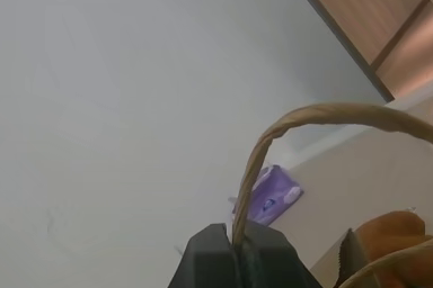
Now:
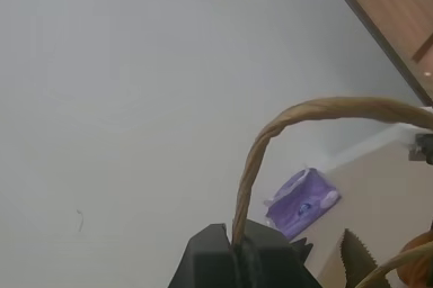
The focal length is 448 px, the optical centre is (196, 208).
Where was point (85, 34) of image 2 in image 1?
[50, 36]
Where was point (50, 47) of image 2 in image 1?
[14, 50]
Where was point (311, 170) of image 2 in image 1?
[275, 167]
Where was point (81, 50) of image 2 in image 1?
[47, 52]
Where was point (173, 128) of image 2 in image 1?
[140, 129]
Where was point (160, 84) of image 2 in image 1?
[126, 85]
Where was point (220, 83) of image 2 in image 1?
[186, 83]
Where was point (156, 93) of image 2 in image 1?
[122, 94]
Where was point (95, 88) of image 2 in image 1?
[61, 90]
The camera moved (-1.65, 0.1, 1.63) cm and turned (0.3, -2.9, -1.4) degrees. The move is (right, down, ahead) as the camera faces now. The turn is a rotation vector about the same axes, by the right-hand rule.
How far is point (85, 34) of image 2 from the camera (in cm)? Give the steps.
Same point in image 1: (50, 36)
Lens distortion: small
Without the rotation = (50, 36) rotated by (-0.3, 2.9, 1.4) degrees = (79, 38)
Shift in x = 79 - 85 = -6 px, too small to triangulate
Depth by eye: about 80.3 cm
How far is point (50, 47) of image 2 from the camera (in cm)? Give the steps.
Same point in image 1: (14, 50)
Lens distortion: small
Without the rotation = (14, 50) rotated by (-0.3, 2.9, 1.4) degrees = (44, 52)
Shift in x = 44 - 50 = -6 px, too small to triangulate
Depth by eye: about 78.6 cm
